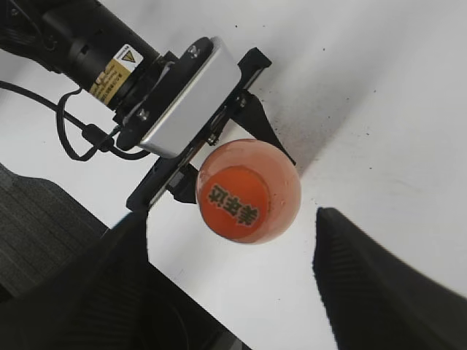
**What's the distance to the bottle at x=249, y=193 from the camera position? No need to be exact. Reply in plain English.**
Measured from the camera, the bottle at x=249, y=193 is 144 mm away.

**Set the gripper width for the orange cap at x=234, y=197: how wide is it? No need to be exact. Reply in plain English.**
The orange cap at x=234, y=197 has a width of 29 mm.

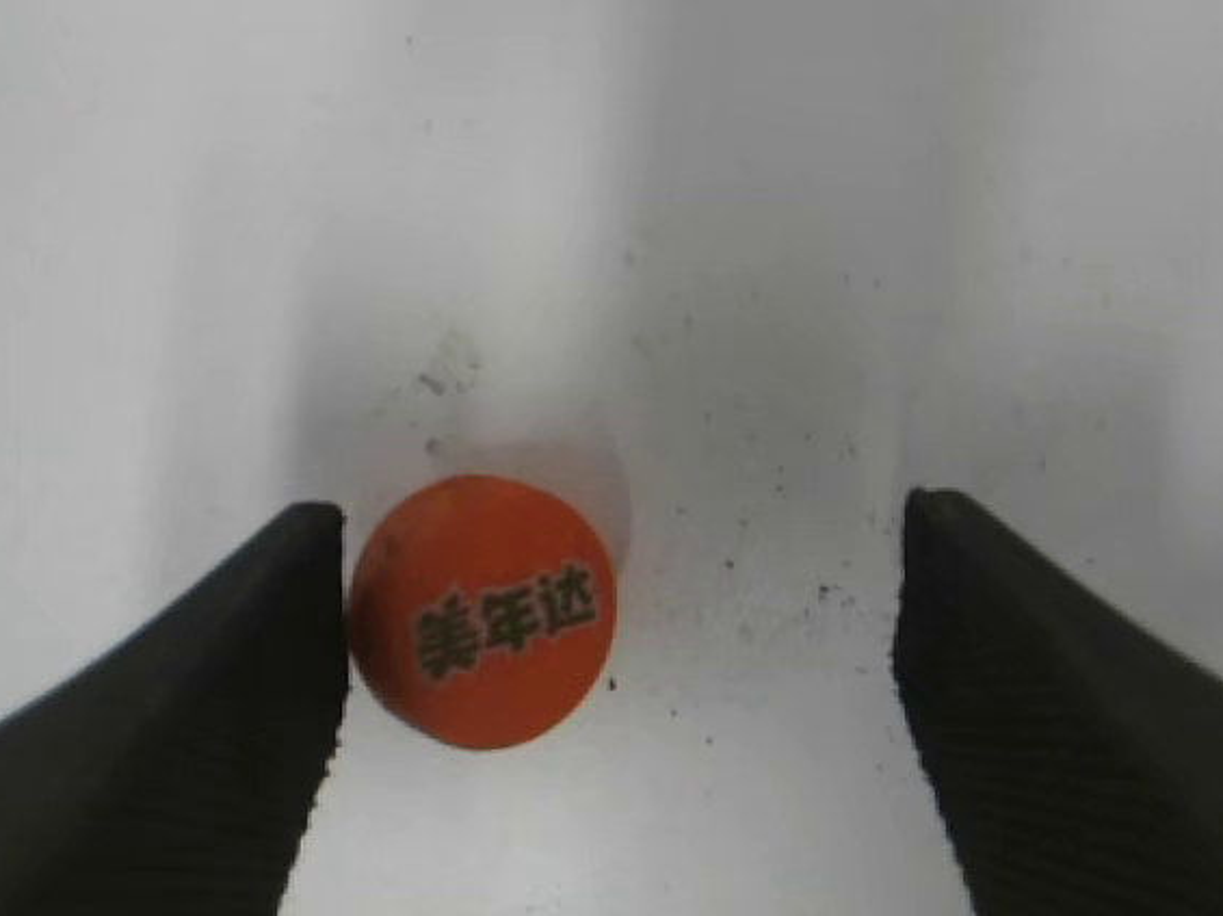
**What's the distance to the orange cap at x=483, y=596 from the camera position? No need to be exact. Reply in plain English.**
Measured from the camera, the orange cap at x=483, y=596 is 117 mm away.

